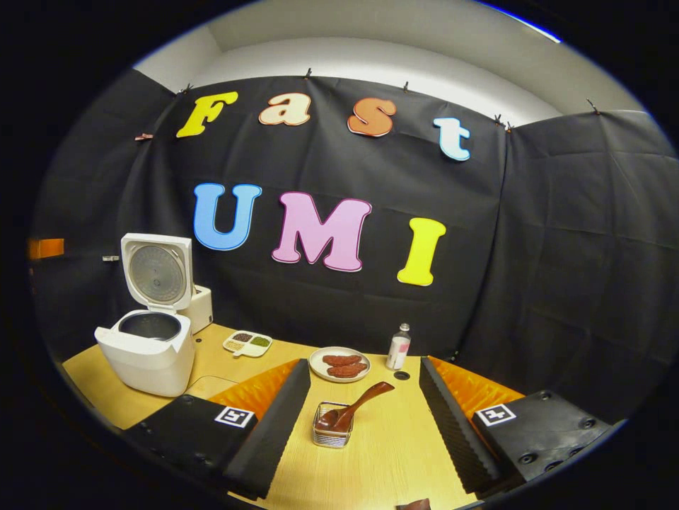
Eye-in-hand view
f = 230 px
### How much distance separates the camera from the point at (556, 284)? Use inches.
20.0

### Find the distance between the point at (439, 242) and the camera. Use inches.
33.6

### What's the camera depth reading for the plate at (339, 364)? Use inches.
25.6

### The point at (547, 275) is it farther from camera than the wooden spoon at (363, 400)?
Yes.

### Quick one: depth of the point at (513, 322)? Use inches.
25.7

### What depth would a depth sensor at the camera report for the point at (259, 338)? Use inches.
29.6

